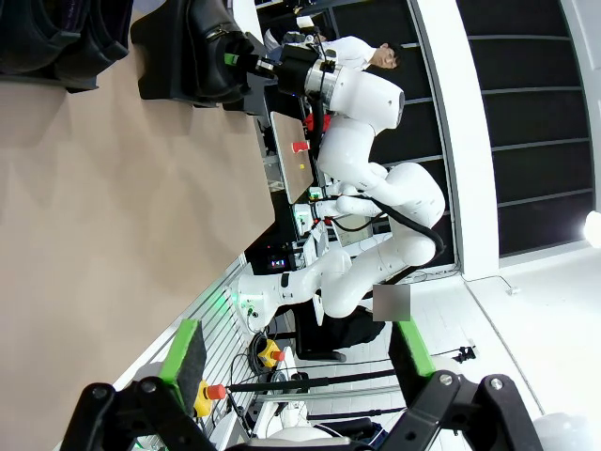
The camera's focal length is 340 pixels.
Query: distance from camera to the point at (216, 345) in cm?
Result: 94.2
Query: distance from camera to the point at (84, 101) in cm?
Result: 39.5
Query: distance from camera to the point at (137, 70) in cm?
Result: 52.8
